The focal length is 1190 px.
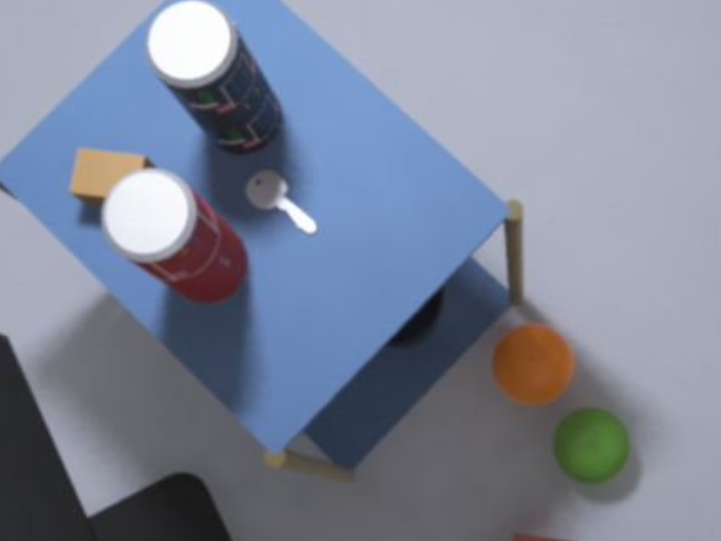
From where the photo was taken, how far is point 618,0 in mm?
1124

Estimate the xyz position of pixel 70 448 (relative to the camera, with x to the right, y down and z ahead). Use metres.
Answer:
(-0.263, 0.162, 1.106)

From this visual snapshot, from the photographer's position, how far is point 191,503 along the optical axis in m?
1.070

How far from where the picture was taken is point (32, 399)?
1021 millimetres

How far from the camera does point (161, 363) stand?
1.111 m

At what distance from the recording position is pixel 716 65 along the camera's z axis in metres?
1.098

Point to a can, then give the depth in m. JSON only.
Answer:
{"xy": [214, 75], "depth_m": 0.677}

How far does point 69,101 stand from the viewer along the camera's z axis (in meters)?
0.830

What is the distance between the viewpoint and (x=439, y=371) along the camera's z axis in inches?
42.03

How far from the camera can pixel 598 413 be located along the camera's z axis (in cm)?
99.8

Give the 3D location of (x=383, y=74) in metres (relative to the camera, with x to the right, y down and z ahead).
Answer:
(0.022, -0.187, 1.140)

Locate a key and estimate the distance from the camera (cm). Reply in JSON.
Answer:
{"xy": [274, 196], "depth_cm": 79.3}
